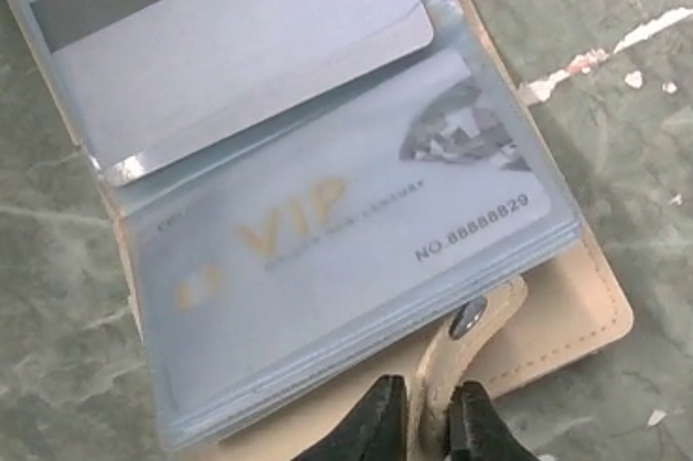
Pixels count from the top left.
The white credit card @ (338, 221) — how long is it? 9.0 cm.
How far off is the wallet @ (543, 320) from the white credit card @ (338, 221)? 5.2 cm.
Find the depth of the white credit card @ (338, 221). 15.9 cm.
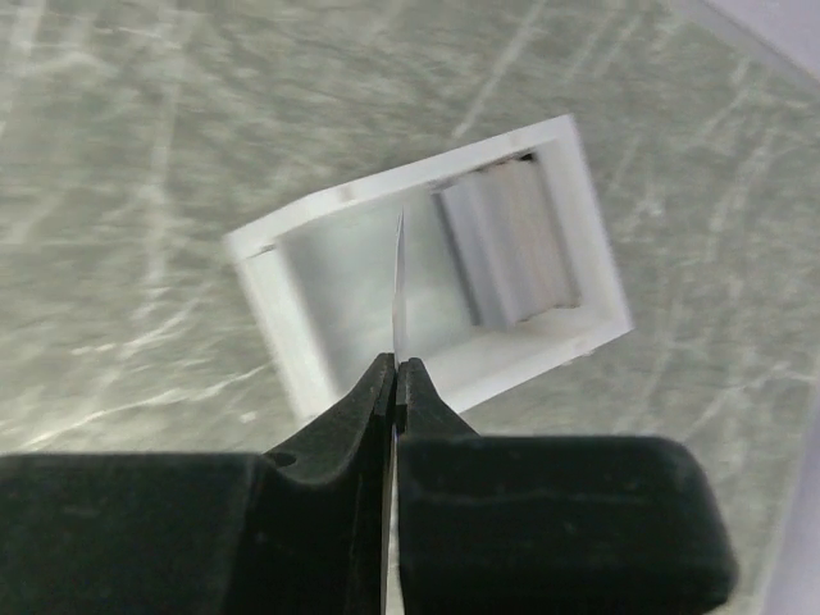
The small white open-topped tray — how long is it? 19.9 cm.
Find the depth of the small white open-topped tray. 29.7 cm.
